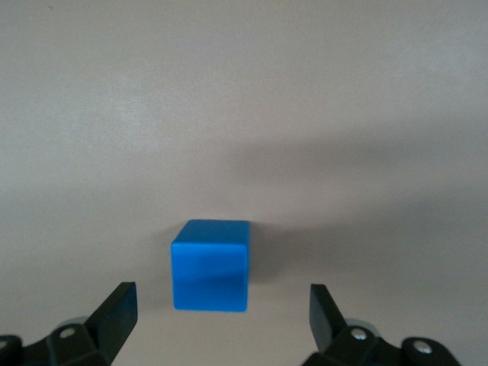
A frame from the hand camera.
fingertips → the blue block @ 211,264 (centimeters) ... 2.9
